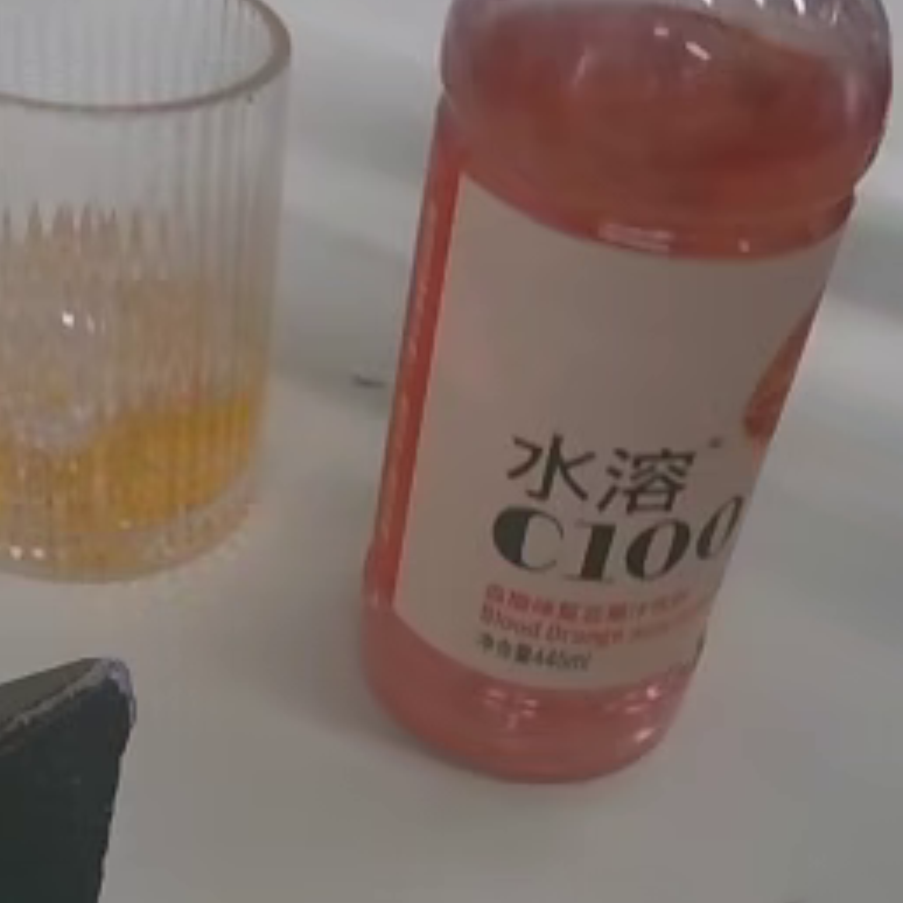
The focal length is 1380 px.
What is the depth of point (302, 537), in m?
0.273
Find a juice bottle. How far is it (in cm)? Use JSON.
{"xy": [663, 50], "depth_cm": 16.4}
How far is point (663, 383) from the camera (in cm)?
18.6
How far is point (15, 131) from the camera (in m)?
0.202
